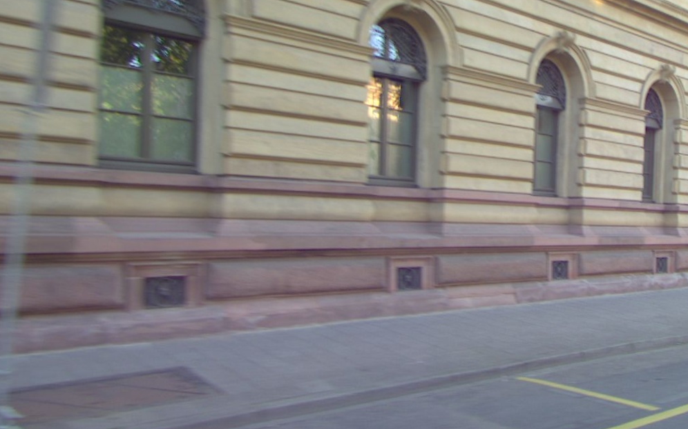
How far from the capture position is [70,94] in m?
7.52

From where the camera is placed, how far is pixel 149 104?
8519 millimetres

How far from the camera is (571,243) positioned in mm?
11751

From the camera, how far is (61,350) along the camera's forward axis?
713cm

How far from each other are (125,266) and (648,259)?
9.94 metres

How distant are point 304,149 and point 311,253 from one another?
50.2 inches

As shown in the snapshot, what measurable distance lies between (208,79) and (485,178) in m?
4.50

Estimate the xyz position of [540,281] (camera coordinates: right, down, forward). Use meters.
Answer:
(3.35, 1.10, 11.32)

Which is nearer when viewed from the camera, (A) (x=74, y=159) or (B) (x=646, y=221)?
(A) (x=74, y=159)

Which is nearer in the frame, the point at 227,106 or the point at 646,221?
the point at 227,106

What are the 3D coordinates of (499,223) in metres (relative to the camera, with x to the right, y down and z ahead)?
(2.54, 0.14, 10.90)

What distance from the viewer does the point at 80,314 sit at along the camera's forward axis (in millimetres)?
7443

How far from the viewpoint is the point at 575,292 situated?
38.2ft

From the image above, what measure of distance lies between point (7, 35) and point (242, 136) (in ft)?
8.05

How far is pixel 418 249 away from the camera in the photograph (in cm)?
993

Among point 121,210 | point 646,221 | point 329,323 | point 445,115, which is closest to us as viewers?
point 121,210

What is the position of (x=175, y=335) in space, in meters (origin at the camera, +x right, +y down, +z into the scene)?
(-1.78, 1.27, 7.85)

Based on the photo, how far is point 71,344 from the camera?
23.9 ft

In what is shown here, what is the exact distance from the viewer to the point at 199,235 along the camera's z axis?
26.3ft

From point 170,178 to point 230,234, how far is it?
922 mm

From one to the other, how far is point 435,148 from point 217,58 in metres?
3.55

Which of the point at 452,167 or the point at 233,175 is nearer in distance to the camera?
the point at 233,175

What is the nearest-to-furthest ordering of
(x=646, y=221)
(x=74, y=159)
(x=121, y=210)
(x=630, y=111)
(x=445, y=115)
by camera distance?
(x=74, y=159) < (x=121, y=210) < (x=445, y=115) < (x=630, y=111) < (x=646, y=221)
